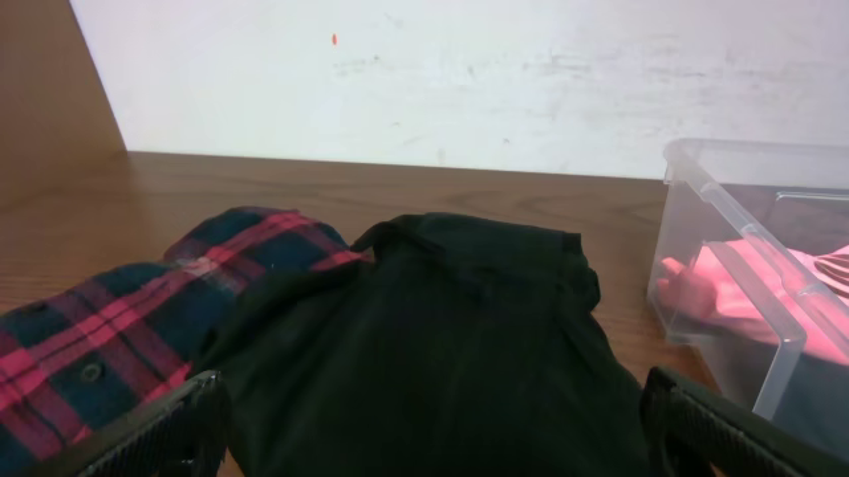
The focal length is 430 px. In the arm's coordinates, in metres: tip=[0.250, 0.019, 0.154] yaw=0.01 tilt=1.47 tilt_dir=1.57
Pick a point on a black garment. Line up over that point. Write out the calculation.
Black garment: at (438, 346)
Going straight down, the gripper lands: below the image
Offset right in the image: about 0.011 m
Offset up in the image: about 0.129 m
Image right, in the arm's axes = (cos(yaw), sin(yaw)) = (cos(0.01), sin(0.01)) = (1.000, 0.010)
Image up, in the arm's axes = (-sin(yaw), cos(yaw)) = (-0.010, 1.000)
Move = offset right * image right + offset up * image up = 0.011 * (1.000, 0.010) + 0.129 * (-0.010, 1.000) = (0.010, 0.129) m
Goal = tip + move = (0.250, 0.019) + (0.010, 0.129) = (0.260, 0.148) m
Distance to move = sqrt(0.010^2 + 0.129^2) = 0.129 m
Already lined up (within 0.02 m)? 0.129 >= 0.02, so no
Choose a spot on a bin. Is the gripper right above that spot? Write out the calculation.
Bin: at (743, 211)
Going straight down, the gripper lands: below the image
Offset right in the image: about 0.179 m
Offset up in the image: about 0.148 m
Image right, in the arm's axes = (cos(yaw), sin(yaw)) = (cos(0.01), sin(0.01)) = (1.000, 0.010)
Image up, in the arm's axes = (-sin(yaw), cos(yaw)) = (-0.010, 1.000)
Move = offset right * image right + offset up * image up = 0.179 * (1.000, 0.010) + 0.148 * (-0.010, 1.000) = (0.178, 0.150) m
Goal = tip + move = (0.250, 0.019) + (0.178, 0.150) = (0.428, 0.169) m
Distance to move = sqrt(0.178^2 + 0.150^2) = 0.233 m
Lined up (within 0.02 m)? 0.233 >= 0.02, so no
